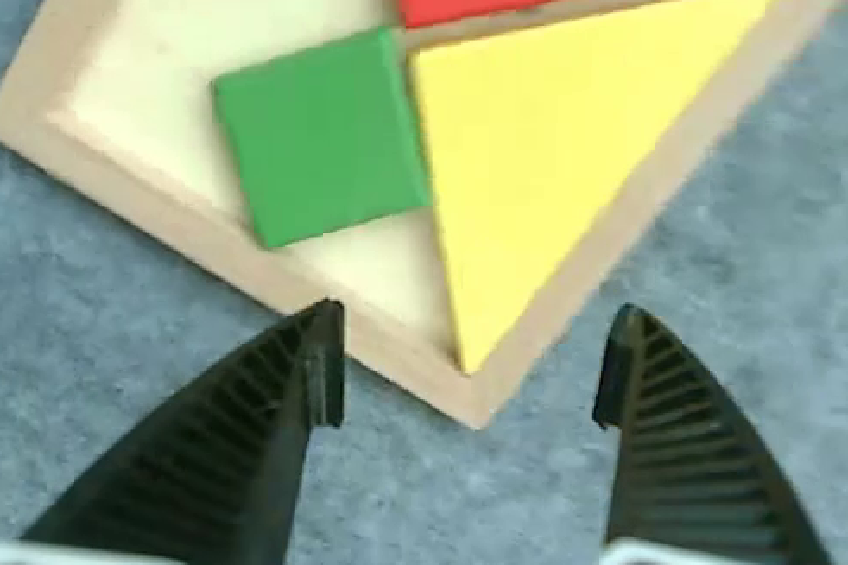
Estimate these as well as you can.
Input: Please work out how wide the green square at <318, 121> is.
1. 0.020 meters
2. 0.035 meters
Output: 2
